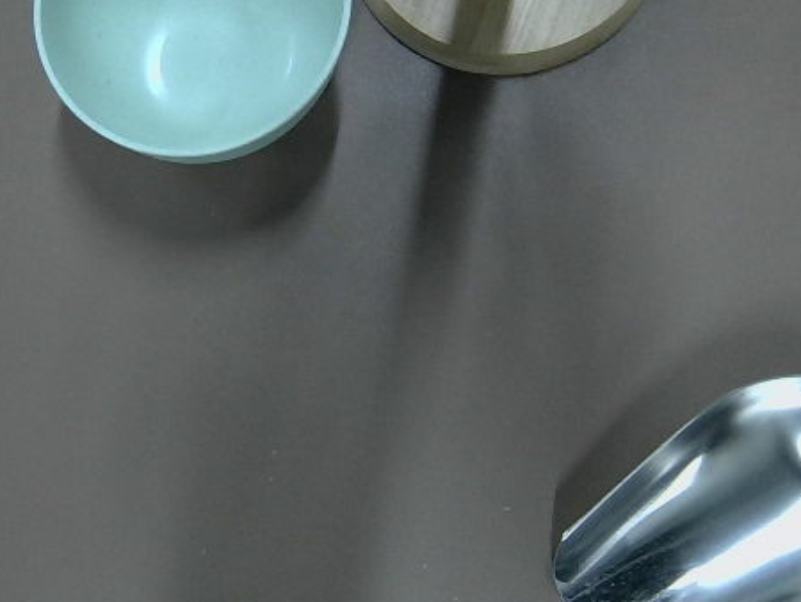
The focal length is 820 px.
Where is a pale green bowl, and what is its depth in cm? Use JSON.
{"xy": [191, 18], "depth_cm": 39.1}
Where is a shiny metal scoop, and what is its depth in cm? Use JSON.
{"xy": [736, 551], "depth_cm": 33.0}
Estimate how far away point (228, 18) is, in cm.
39.0
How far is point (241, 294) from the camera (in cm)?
38.1
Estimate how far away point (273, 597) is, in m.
0.36
